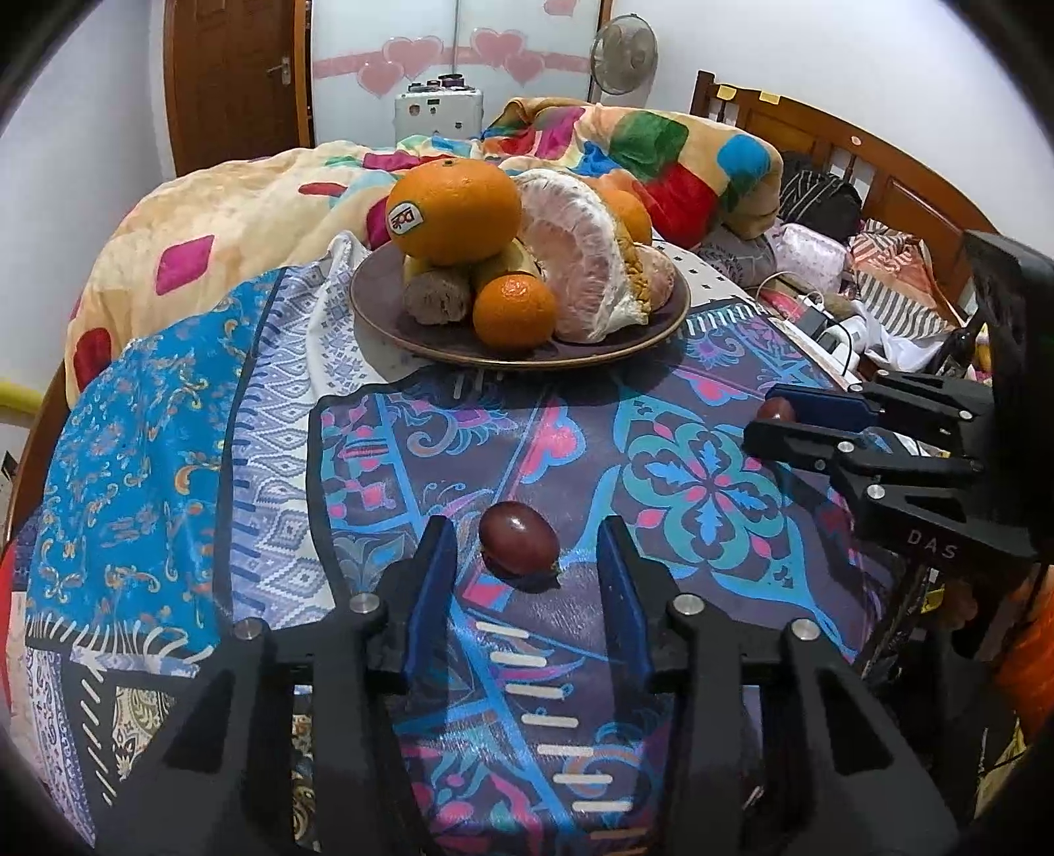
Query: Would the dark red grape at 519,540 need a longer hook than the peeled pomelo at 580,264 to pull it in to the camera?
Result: No.
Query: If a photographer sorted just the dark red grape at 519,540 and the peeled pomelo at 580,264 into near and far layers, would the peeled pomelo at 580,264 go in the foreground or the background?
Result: The background.
